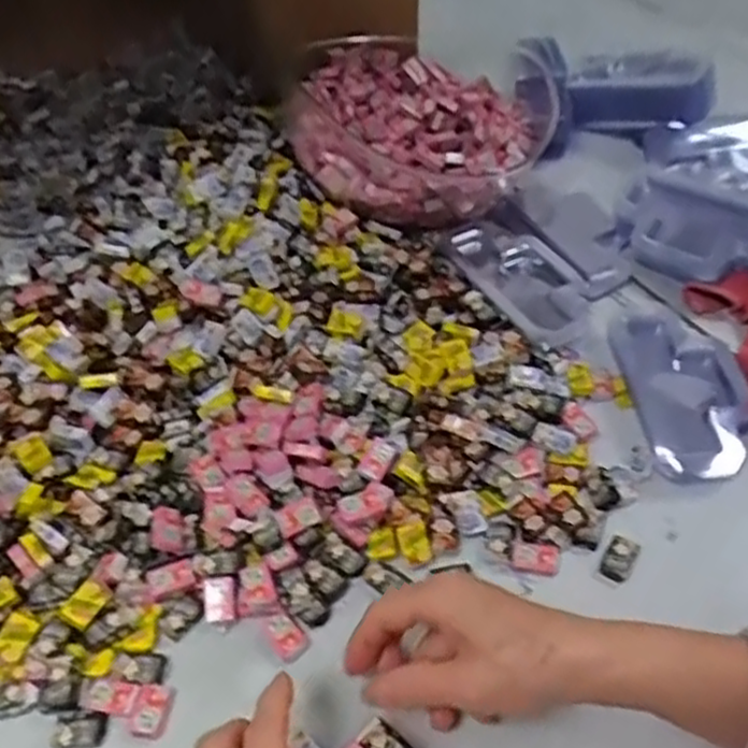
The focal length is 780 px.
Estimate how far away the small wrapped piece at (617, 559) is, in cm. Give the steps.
Edge pixels: (628, 538), (610, 580)
Actual size ≈ 2.8 cm
Size in the image = √((628 − 610)² + (580 − 538)²) = 46 px
Distance from the camera = focal length × actual size / size in the image = 780 × 2.8 / 46 = 47.5 cm
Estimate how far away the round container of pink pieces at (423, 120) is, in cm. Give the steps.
Edge pixels: (286, 120), (559, 120)
Actual size ≈ 23.8 cm
Size in the image = 559 − 286 = 273 px
Distance from the camera = focal length × actual size / size in the image = 780 × 23.8 / 273 = 68.0 cm
